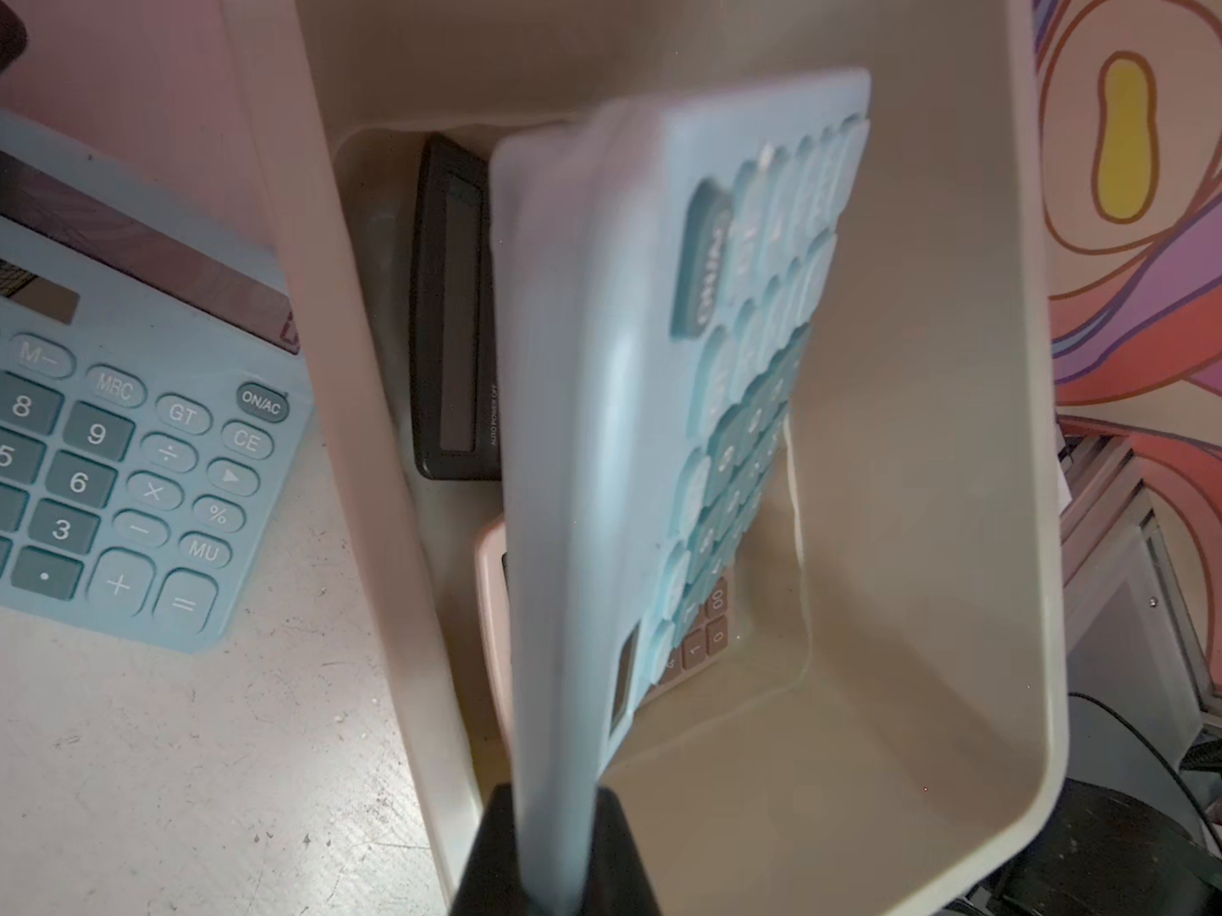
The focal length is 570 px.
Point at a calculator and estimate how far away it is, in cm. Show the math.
Location: (89, 404)
Endpoints: (27, 611), (153, 186)
Apparent size = √((153 - 27)² + (611 - 186)²) = 443 px
Actual size ≈ 14.4 cm
Distance = focal length × actual size / apparent size = 570 × 14.4 / 443 = 18.5 cm
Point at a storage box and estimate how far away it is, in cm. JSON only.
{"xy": [829, 785], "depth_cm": 22.6}
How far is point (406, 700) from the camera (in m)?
0.130
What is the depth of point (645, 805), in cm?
23.3
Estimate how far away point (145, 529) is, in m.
0.203
